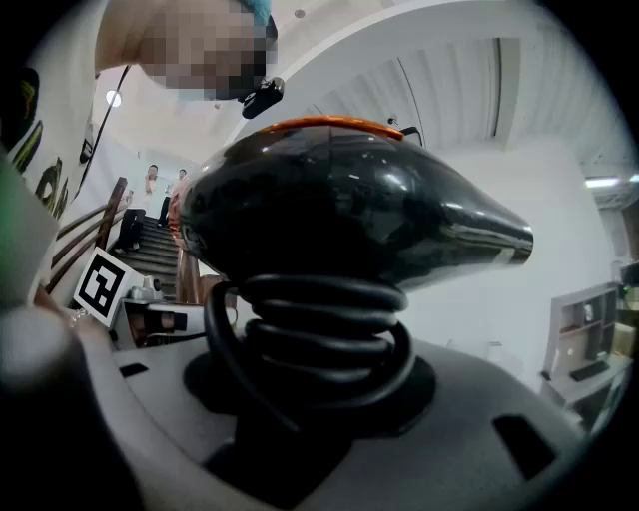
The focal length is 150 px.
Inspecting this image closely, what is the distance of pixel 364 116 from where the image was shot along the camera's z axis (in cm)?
91.3

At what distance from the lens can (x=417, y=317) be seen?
1006 mm

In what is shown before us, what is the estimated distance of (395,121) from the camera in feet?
2.930

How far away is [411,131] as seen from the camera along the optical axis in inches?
28.54

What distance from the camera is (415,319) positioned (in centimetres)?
101.1

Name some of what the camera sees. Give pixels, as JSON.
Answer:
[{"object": "hair dryer", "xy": [339, 220]}]

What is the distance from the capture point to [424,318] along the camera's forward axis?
97.5cm
